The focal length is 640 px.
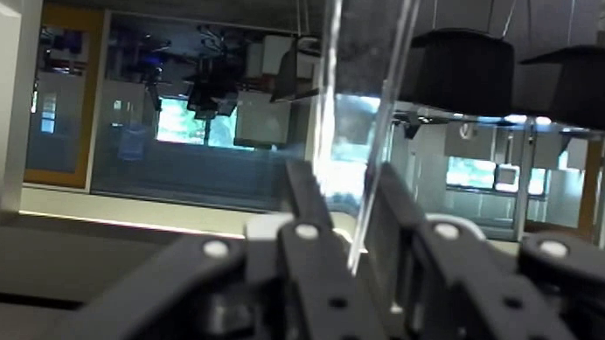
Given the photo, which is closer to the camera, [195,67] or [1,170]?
[1,170]

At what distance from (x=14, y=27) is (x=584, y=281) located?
195.68 inches

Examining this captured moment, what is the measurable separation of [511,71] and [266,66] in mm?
3722

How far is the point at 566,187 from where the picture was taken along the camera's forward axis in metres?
6.55

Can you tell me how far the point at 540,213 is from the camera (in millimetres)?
6522

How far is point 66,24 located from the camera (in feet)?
20.19

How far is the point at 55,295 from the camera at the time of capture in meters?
4.62

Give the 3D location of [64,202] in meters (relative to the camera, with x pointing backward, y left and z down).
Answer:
(-5.792, 2.223, 0.308)

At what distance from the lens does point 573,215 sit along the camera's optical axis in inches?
258.74

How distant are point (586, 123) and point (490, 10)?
2.880 ft

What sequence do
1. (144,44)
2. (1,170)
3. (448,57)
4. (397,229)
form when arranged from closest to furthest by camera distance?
(397,229), (448,57), (1,170), (144,44)

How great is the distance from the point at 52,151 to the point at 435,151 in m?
3.74

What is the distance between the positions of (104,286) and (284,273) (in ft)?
15.99

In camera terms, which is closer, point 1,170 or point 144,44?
point 1,170

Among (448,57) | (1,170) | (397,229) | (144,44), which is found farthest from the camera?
(144,44)

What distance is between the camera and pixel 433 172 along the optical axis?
629.3cm

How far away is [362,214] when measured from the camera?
0.528ft

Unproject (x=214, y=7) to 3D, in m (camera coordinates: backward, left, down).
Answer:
(-5.828, 0.815, -1.510)

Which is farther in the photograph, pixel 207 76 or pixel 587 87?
pixel 207 76

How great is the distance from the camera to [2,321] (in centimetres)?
414.6

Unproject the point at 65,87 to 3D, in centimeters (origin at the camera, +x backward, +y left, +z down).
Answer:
(-616.2, 237.7, -82.1)

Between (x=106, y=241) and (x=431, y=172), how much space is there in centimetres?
315.6

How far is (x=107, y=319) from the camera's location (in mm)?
99
